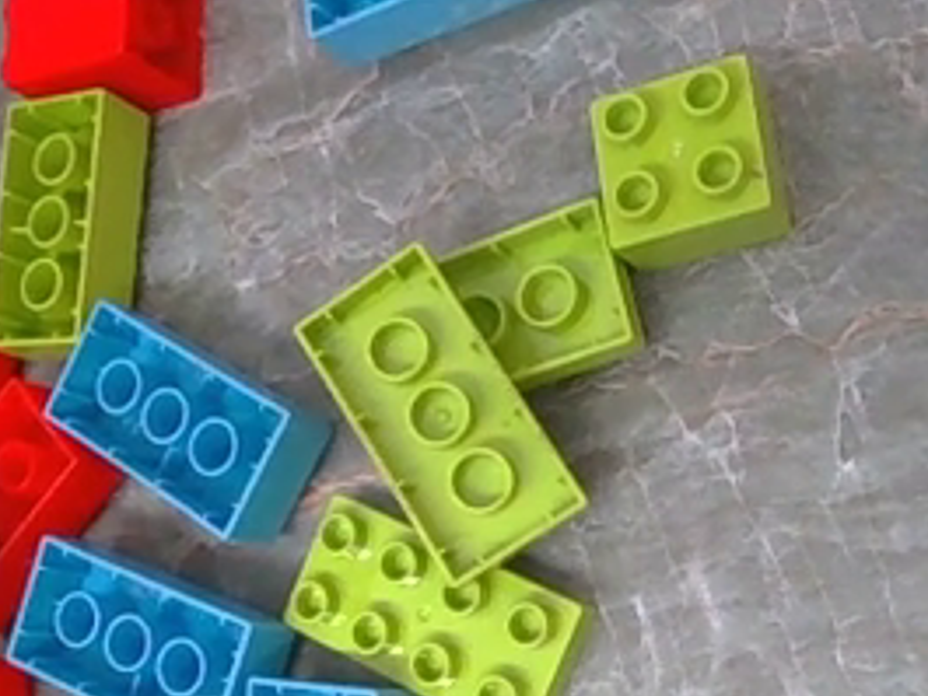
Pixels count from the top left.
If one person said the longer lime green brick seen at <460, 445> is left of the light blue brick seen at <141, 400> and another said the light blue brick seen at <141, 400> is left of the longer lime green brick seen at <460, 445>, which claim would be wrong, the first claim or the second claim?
The first claim
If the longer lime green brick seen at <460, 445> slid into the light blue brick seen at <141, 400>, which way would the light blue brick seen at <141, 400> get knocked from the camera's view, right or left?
Left
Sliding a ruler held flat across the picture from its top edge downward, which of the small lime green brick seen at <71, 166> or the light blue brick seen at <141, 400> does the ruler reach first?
The small lime green brick
